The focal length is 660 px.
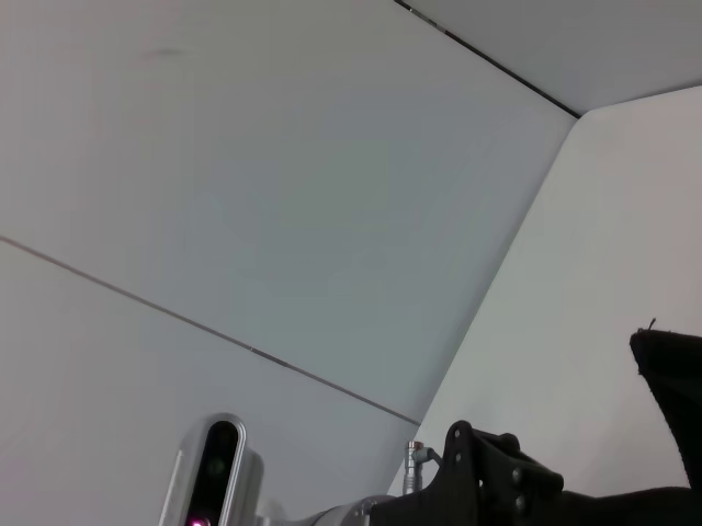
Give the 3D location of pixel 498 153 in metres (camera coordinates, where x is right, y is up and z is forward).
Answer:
(0.161, 0.127, 0.765)

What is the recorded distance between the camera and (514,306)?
0.696 meters

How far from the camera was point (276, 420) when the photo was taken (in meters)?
0.738

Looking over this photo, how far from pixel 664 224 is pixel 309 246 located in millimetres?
351

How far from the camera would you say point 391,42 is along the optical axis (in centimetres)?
71.9

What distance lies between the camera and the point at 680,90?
61.3 centimetres

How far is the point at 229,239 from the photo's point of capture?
0.702 m

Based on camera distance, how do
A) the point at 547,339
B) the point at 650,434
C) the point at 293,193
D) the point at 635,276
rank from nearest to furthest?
the point at 650,434 → the point at 635,276 → the point at 547,339 → the point at 293,193

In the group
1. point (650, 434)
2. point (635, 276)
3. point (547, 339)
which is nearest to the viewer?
point (650, 434)

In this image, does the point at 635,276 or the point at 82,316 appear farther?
the point at 82,316

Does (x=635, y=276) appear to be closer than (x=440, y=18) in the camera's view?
Yes

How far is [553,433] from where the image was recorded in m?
0.560

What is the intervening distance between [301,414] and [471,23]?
46.2 centimetres

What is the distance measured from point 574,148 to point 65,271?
1.817 ft

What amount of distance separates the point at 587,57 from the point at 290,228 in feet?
1.129

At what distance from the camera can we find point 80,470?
0.692 m

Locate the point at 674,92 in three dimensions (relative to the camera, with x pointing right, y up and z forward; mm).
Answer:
(292, 160, 621)

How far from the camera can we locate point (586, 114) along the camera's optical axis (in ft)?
2.477

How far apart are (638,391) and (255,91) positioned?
1.511ft

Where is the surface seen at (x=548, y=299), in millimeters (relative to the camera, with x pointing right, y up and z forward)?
(184, -34, 643)

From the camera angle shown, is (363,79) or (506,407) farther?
(363,79)

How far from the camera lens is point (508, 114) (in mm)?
762

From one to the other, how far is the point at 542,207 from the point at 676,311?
0.278 metres
